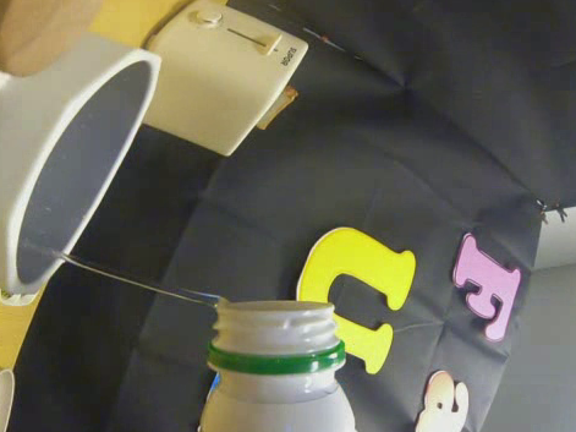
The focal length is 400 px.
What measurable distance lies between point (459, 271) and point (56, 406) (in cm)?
116.7

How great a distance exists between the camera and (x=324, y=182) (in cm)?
101.1

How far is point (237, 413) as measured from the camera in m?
0.092

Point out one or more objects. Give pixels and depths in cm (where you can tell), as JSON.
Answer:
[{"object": "thin clear thread", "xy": [130, 280]}, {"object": "cream box-shaped appliance", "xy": [224, 76], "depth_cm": 44.4}]

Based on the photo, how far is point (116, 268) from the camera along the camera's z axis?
0.705 m

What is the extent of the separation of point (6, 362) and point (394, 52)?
4.418 feet

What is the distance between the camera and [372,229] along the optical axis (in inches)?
41.07

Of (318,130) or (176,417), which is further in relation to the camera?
(318,130)

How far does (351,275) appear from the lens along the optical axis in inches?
38.19

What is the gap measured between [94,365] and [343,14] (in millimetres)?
1254

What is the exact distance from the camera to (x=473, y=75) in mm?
1199

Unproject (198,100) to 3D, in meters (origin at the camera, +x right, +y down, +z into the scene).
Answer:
(-0.110, -0.173, 0.487)

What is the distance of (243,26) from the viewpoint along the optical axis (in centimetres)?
43.8

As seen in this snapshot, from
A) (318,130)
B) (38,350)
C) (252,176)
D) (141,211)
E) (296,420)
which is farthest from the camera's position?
(318,130)

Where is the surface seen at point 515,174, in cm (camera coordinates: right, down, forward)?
(94.3, -25.7, 150.6)

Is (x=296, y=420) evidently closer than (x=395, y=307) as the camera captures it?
Yes

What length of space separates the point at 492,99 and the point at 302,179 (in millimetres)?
843

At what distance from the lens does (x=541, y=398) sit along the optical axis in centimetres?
157.6
